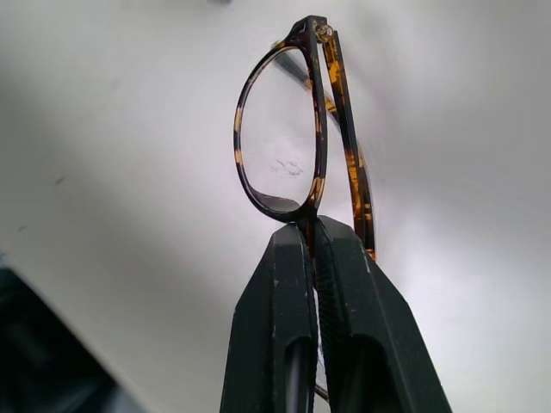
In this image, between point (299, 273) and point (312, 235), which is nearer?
point (299, 273)

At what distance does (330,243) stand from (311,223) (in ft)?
0.055

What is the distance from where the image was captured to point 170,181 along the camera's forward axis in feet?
0.587

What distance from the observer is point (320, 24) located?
13.5cm

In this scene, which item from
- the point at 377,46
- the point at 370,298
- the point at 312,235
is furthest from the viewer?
the point at 377,46

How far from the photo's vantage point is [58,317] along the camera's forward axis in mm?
200

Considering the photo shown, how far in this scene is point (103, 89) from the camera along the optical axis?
0.616 ft

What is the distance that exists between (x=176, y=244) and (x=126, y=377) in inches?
3.25

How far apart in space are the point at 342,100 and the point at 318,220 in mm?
47

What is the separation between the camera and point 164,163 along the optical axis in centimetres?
17.9

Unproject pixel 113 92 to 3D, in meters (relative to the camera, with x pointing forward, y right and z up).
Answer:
(0.186, -0.089, 0.063)

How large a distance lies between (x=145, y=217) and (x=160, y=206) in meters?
0.011

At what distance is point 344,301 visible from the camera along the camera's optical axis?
63mm

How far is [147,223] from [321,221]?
4.88 inches

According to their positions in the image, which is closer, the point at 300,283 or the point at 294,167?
the point at 300,283

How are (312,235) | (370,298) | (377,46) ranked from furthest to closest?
1. (377,46)
2. (312,235)
3. (370,298)

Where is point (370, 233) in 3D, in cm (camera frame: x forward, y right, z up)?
(11.3, 3.2, -0.9)

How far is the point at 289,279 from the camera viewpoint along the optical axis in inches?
2.69

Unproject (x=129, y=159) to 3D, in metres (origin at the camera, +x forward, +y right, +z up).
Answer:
(0.185, -0.079, 0.026)

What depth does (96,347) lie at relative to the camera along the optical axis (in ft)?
0.633

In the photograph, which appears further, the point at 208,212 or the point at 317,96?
the point at 208,212

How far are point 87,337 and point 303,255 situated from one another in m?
0.177

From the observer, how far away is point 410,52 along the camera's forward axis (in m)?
0.146
